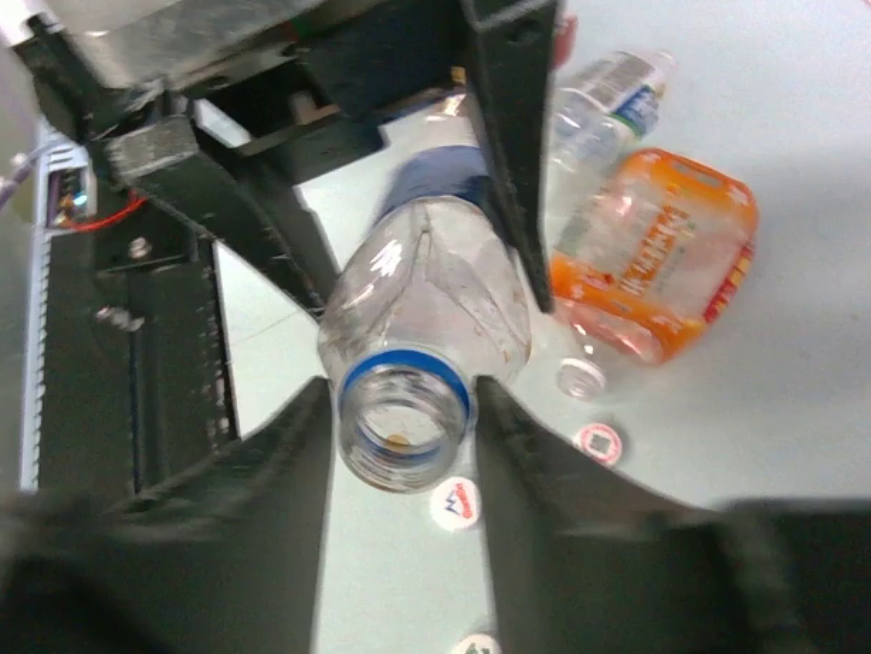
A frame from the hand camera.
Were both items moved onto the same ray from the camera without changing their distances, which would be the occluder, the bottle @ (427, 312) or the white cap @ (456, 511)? the bottle
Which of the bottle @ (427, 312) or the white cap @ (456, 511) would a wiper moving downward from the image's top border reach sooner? the bottle
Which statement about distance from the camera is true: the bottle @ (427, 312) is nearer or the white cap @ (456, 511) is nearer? the bottle is nearer
